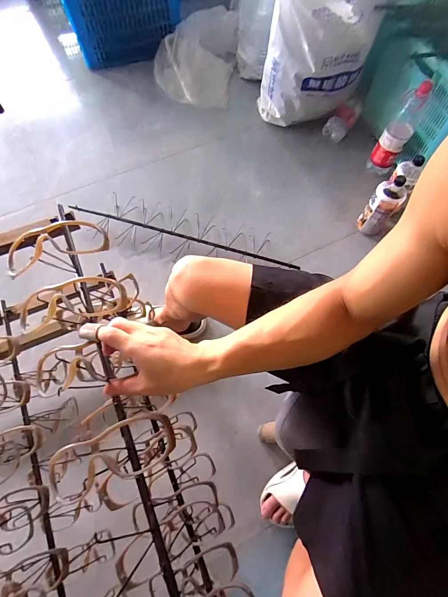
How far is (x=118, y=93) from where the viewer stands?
3.790 ft

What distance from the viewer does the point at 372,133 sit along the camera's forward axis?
113.1 centimetres

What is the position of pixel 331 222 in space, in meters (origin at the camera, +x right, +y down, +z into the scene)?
(0.350, -0.248, 1.040)

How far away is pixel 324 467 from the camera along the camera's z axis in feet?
1.601

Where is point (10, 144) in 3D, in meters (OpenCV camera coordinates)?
(-0.697, -0.504, 1.042)

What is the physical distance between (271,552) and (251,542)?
4.5cm

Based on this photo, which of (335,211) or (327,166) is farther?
(327,166)

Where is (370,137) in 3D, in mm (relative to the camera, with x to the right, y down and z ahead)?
(521, -575, 1139)

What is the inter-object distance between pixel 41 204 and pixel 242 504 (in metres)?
1.074

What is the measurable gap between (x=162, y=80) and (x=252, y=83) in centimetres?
35.3

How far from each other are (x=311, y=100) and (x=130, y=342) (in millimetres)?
1076

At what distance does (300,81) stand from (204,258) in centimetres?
83.8

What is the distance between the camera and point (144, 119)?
1212 millimetres

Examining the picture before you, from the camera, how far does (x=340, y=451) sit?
468mm

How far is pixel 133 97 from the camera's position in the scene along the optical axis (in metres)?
1.180

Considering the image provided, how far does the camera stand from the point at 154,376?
13.68 inches

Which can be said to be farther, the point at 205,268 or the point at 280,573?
the point at 280,573

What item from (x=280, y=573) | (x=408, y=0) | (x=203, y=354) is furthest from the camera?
(x=408, y=0)

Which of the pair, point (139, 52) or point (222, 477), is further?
point (139, 52)

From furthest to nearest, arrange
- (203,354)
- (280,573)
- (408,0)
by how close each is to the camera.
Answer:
(408,0) > (280,573) > (203,354)

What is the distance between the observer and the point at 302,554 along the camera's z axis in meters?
0.471

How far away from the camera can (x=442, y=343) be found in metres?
0.399

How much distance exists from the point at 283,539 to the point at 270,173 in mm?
1090
